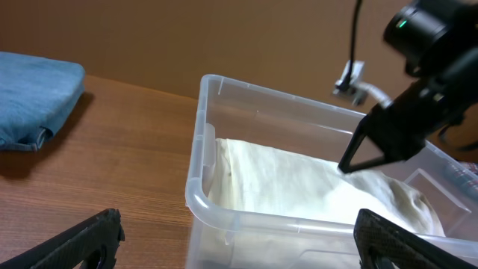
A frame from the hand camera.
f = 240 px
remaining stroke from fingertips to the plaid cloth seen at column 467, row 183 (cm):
20
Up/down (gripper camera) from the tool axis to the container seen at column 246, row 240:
down
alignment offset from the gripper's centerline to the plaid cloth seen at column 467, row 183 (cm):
right 31 and down 13
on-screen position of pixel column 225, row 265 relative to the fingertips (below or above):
below
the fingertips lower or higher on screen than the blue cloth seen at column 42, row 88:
lower
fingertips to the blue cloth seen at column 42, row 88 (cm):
42
